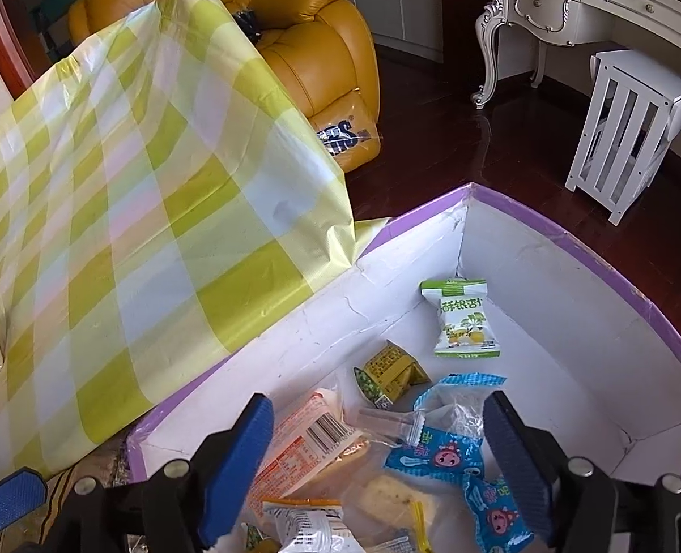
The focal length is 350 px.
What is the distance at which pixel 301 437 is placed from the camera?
0.718 ft

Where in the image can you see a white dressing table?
(664,11)

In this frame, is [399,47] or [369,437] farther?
[399,47]

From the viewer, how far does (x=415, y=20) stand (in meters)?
1.503

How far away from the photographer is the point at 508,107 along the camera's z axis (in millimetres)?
1296

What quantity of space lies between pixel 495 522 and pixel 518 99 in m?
1.691

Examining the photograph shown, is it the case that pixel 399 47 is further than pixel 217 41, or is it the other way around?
pixel 399 47

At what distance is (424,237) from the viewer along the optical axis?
0.246 meters

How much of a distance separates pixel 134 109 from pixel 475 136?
1188mm

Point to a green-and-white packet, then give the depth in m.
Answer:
(460,322), 0.265 m

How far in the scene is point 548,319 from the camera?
0.244 metres

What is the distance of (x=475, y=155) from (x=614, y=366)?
1.097 m

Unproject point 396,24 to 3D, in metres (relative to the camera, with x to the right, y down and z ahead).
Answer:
(0.274, -1.483, 1.626)

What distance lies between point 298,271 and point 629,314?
0.212m

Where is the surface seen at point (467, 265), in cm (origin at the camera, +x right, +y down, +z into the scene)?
(11.3, -1.1, 29.8)

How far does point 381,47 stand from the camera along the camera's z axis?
6.235 feet

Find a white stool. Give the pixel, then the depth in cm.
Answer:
(630, 124), 61.4 cm

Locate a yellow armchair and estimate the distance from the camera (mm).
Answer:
(296, 39), 836 mm

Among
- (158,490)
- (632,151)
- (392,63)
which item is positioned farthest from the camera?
(392,63)

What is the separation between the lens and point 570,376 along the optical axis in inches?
9.59

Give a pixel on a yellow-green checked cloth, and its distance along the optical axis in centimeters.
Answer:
(98, 192), 29.9 centimeters

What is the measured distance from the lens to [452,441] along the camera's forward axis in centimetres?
21.1
